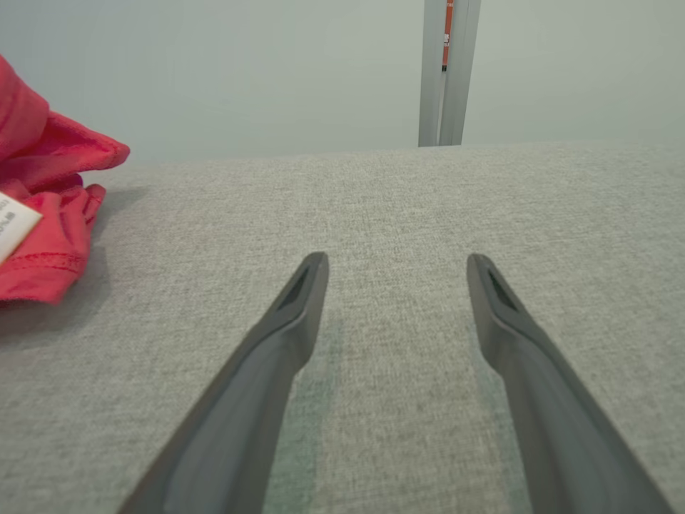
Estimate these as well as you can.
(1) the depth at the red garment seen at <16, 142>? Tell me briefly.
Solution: I'd say 5.8 inches.
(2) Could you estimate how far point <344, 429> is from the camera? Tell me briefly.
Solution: The depth is 3.6 inches.
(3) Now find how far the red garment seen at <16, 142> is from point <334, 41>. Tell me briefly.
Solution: Best guess: 16.6 inches.
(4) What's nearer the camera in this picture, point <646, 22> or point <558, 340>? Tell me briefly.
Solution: I'd say point <558, 340>.
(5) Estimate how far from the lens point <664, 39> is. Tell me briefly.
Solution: 18.4 inches or so.
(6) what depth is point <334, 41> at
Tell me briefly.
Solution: That's 18.3 inches.
